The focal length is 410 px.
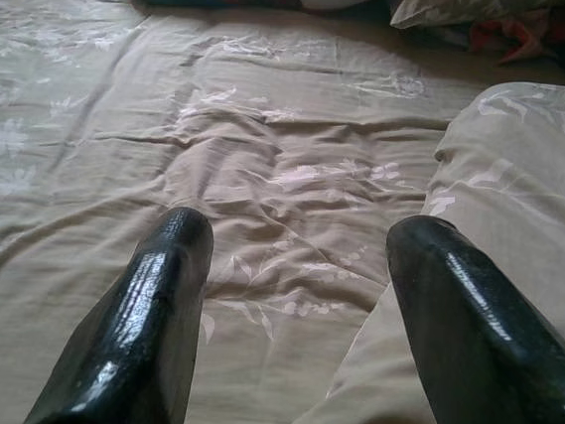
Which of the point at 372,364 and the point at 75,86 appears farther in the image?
the point at 75,86

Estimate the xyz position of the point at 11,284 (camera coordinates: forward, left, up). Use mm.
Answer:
(394, 272, -73)

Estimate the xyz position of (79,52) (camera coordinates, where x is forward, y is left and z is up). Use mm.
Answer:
(750, 387, 305)

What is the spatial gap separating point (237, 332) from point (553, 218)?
0.32 m

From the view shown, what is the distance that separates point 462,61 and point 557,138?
1.478 feet

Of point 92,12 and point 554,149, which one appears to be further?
point 92,12

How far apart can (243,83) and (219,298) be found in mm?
447

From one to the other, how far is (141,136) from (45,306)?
29.2 cm

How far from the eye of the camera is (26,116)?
0.59m

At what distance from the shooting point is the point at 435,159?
0.62 m

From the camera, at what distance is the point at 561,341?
0.06 m

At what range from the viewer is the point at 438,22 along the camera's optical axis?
811 mm

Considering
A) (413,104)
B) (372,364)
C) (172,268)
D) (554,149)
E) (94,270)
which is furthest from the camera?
(413,104)

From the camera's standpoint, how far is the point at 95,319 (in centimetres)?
6.2

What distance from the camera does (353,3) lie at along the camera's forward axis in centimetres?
90.0

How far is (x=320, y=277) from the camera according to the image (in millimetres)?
440

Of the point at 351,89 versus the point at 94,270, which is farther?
the point at 351,89

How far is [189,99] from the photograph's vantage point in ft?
2.20

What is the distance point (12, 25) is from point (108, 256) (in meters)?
0.68

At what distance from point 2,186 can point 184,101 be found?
0.976 feet

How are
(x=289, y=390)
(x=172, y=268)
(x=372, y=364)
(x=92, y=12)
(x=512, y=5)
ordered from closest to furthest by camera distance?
(x=172, y=268) < (x=372, y=364) < (x=289, y=390) < (x=512, y=5) < (x=92, y=12)

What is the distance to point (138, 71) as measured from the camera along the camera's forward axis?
717mm

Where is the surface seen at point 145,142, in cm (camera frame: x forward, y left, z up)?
(58.2, 20.0, 10.1)
